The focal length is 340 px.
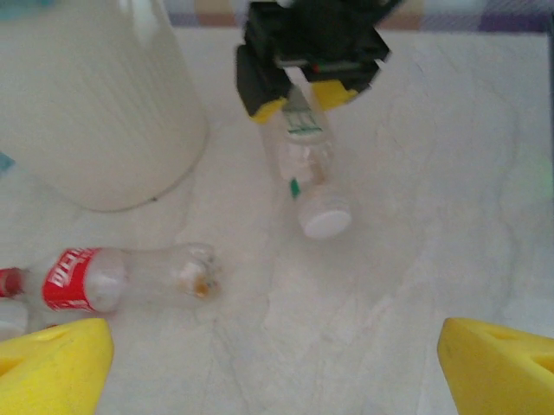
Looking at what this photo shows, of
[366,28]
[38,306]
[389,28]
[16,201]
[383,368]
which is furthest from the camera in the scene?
[389,28]

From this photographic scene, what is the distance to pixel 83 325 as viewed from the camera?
83 mm

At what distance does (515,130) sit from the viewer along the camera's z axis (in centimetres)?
37.7

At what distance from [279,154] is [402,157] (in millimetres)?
166

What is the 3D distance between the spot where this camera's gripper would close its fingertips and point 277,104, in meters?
0.221

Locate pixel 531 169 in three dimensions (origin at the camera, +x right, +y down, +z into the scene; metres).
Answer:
(0.268, -0.041, 0.348)

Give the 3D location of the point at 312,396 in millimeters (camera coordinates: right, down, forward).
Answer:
(33, 155, 278)

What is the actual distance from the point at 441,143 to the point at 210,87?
0.340m

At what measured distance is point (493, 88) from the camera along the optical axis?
0.415m

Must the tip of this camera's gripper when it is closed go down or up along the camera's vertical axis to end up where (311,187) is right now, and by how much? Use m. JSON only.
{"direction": "up", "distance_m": 0.053}

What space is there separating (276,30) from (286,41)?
12 mm

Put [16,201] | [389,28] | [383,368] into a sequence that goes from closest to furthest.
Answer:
[383,368]
[16,201]
[389,28]

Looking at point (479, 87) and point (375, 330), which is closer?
point (375, 330)

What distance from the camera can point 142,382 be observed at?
310mm

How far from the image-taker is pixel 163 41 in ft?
1.099

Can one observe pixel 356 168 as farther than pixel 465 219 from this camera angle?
Yes

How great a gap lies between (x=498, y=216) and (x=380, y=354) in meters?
0.178

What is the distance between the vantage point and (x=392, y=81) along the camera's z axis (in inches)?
17.94

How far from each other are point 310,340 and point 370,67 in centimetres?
23.9

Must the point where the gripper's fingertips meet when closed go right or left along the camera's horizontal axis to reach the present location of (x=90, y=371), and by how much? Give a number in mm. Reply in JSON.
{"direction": "left", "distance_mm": 46}

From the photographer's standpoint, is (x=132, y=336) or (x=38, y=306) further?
(x=38, y=306)

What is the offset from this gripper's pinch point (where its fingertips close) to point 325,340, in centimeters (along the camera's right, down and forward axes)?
(4.7, 8.1, 20.6)

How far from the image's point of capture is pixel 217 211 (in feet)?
1.302

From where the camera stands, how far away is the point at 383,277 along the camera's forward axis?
31.9 centimetres

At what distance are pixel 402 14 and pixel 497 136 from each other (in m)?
0.305

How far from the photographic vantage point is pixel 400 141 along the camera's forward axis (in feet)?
1.311

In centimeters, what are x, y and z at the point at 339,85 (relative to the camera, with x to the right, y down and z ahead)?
(6.0, -11.0, 30.2)
